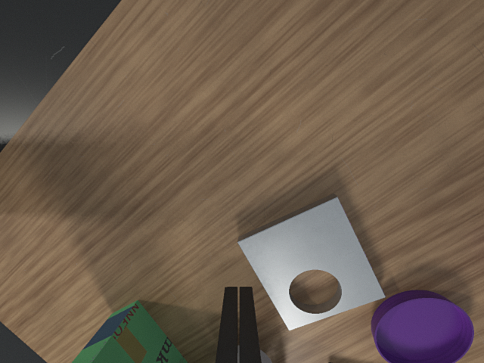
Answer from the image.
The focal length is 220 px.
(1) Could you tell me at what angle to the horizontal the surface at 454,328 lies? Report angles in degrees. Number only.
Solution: 0
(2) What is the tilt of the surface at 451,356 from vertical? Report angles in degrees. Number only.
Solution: 10
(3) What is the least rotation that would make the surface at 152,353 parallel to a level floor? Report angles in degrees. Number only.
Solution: 90
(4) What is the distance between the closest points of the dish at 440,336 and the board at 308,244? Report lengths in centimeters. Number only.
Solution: 1
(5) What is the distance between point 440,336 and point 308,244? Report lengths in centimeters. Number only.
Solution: 14
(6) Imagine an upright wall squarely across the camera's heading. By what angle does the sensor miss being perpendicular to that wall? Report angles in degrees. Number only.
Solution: 15
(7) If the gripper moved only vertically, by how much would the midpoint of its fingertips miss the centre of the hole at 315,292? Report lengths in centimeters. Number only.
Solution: 6
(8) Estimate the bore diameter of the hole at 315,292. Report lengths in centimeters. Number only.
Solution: 4
